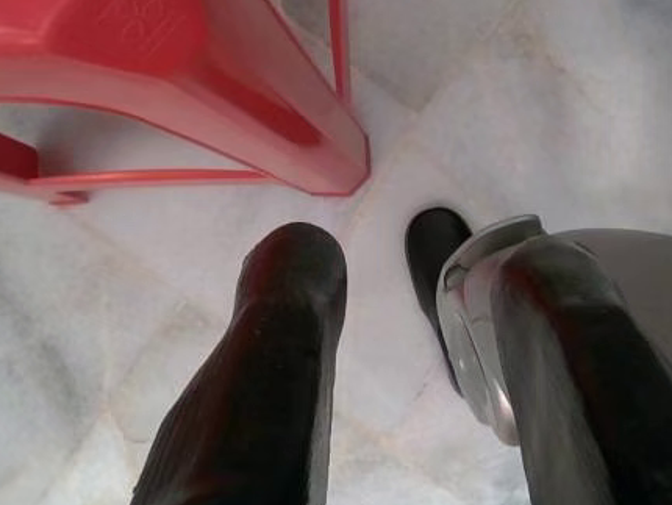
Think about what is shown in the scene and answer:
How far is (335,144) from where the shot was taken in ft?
1.53

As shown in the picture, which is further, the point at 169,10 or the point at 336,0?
the point at 336,0

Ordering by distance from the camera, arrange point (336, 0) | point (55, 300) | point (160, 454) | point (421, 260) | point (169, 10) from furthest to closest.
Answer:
point (55, 300), point (421, 260), point (336, 0), point (169, 10), point (160, 454)

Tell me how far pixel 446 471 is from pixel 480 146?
32.9 centimetres

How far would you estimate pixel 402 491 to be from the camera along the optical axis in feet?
2.13

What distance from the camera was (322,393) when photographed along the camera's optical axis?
7.2 cm

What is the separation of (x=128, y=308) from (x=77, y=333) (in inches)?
2.41

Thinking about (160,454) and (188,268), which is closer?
(160,454)

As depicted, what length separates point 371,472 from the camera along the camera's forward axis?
65.1 centimetres

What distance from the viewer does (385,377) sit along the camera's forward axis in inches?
25.18

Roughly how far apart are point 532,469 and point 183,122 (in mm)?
238

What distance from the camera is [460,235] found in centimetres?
60.5

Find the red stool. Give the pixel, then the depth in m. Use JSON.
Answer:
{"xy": [110, 7], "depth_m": 0.197}

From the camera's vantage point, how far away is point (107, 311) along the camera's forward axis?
26.09 inches

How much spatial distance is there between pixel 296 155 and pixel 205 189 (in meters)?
0.25

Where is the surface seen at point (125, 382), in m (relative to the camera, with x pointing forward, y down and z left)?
(0.669, 0.134, 0.215)

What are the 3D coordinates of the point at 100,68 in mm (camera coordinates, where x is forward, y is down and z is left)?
(210, -60, 76)

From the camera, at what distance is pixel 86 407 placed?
26.62 inches
